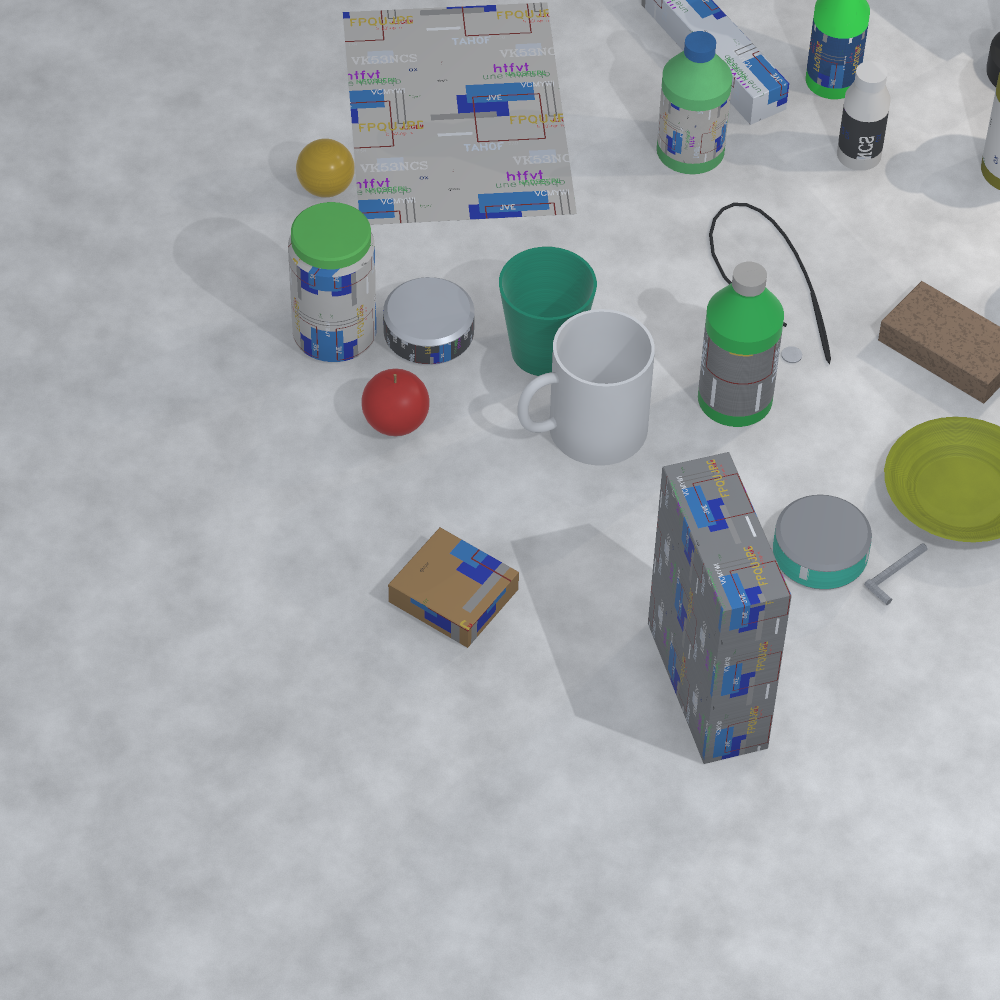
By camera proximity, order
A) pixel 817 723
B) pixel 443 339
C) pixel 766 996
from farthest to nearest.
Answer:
1. pixel 443 339
2. pixel 817 723
3. pixel 766 996

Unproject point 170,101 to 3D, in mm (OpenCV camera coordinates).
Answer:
(-328, -396, 3107)

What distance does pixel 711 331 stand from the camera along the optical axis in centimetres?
278.5

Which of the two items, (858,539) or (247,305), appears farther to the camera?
(247,305)

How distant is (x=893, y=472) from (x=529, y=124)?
556mm

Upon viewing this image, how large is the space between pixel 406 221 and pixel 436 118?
0.142 m

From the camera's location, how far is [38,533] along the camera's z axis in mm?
2774

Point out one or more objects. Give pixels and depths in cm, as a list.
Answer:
- can (428, 320): 288.9 cm
- bottle (741, 349): 277.7 cm

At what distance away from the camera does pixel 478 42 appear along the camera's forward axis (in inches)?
124.65

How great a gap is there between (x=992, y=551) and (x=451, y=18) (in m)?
0.832

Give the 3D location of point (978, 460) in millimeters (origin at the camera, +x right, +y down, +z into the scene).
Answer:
(435, -36, 2838)

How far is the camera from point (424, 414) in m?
2.825

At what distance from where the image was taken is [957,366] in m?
2.875

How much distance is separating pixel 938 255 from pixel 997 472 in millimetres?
271

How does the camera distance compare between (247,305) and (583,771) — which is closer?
(583,771)

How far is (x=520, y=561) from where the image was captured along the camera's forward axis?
2.764m

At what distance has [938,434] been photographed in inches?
111.83

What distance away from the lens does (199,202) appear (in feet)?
9.920
